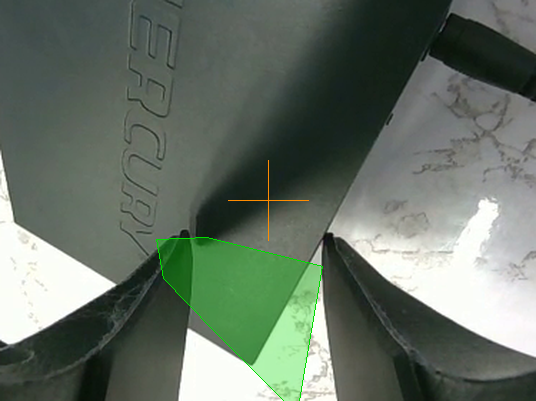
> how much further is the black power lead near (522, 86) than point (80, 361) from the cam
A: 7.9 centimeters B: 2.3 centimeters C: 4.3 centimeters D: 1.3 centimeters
B
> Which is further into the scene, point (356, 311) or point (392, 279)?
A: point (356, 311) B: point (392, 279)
B
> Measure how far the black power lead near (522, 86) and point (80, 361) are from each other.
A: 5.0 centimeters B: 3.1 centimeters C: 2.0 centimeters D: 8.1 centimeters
D
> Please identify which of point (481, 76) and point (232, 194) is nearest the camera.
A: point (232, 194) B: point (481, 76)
B
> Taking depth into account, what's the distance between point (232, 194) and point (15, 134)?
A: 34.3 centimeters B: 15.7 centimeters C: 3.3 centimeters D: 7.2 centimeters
D
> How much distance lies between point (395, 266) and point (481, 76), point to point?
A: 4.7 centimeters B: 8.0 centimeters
B
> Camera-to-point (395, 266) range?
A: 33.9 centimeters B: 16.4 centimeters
B
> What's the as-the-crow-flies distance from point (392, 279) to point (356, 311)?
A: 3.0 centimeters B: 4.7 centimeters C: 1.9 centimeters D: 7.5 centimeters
D
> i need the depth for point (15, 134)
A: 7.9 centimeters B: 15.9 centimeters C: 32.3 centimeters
B
